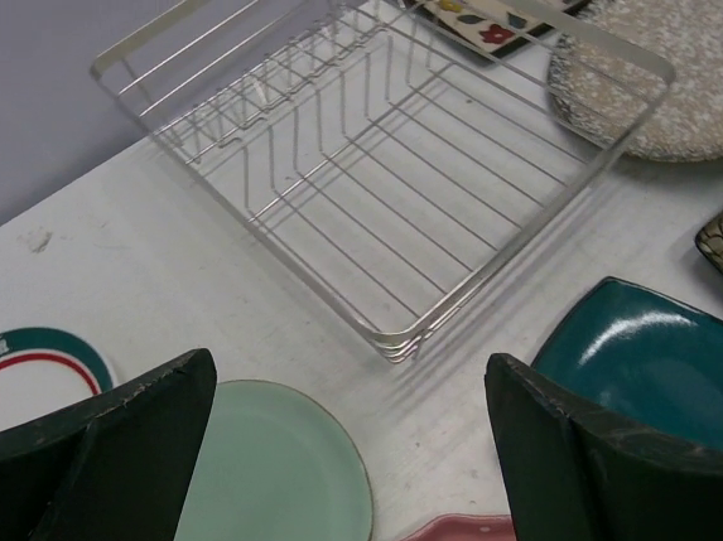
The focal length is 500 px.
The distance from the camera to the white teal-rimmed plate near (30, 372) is 42.4 cm.
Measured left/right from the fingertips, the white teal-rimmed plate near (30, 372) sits 28.5 cm to the left.
